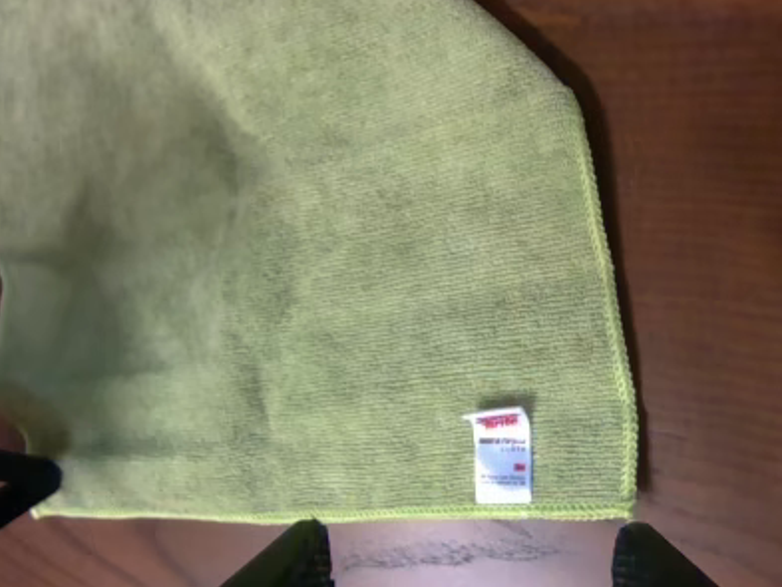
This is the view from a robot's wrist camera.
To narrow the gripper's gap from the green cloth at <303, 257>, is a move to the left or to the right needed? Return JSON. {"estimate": "left"}
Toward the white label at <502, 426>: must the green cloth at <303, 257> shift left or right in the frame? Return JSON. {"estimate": "right"}
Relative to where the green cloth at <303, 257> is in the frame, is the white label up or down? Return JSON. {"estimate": "down"}
